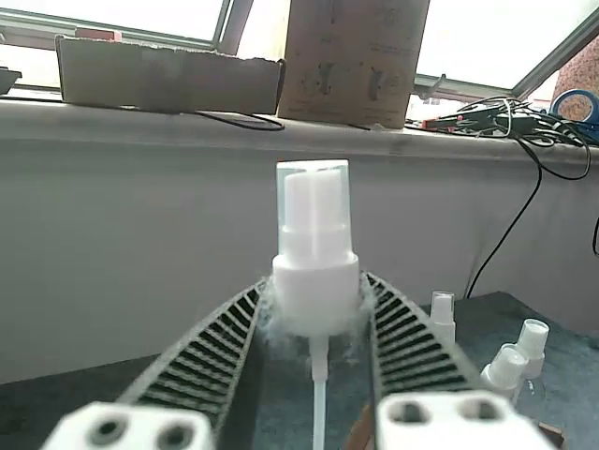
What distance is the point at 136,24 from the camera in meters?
0.639

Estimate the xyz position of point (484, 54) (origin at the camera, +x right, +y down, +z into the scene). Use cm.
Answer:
(35.4, -31.9, 81.1)

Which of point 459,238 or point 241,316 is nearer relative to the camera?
point 241,316

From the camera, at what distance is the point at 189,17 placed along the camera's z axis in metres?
0.678

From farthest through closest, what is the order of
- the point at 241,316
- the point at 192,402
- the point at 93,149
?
the point at 93,149
the point at 241,316
the point at 192,402

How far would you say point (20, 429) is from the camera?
40.7 cm

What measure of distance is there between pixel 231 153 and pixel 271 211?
9.1 cm

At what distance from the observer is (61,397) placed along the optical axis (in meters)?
0.455

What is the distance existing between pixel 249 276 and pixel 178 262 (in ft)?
0.308

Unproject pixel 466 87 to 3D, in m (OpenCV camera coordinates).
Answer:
(0.324, -0.260, 0.821)

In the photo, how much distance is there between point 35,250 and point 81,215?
0.055m

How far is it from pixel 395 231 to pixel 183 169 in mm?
325

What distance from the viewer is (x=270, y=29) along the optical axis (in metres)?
0.527

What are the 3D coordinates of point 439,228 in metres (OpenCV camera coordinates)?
(0.222, 0.009, 0.669)

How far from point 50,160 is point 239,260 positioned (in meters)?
0.231

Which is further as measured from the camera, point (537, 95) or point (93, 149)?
point (537, 95)

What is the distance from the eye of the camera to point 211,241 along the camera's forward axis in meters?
0.508

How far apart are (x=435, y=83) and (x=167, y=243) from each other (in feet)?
1.888

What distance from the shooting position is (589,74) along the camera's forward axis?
825 millimetres

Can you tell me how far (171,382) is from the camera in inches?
3.67

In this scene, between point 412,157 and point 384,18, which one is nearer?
point 384,18

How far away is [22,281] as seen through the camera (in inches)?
16.76

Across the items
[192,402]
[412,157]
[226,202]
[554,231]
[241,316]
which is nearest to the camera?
[192,402]
